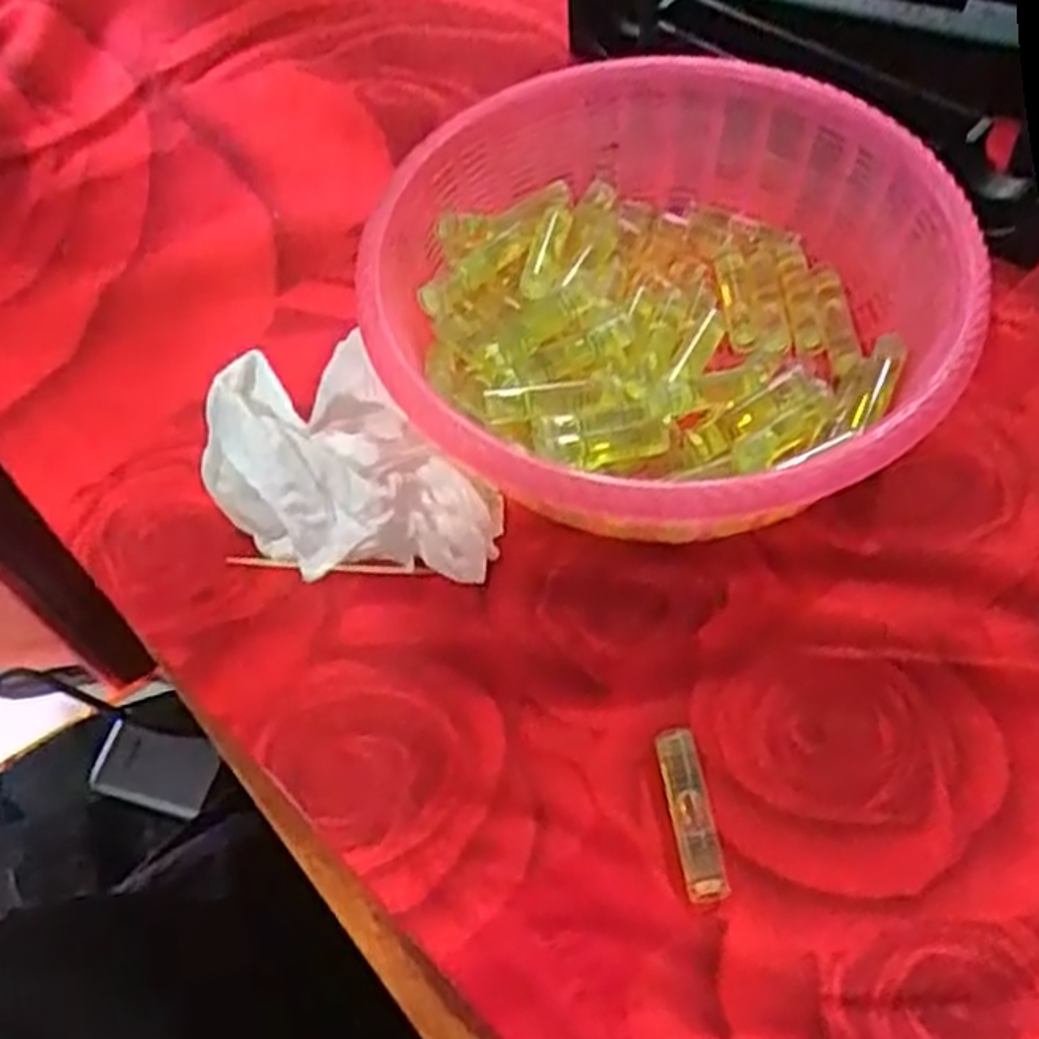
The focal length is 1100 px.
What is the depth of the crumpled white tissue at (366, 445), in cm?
29.5
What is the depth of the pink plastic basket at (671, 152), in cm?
32.6
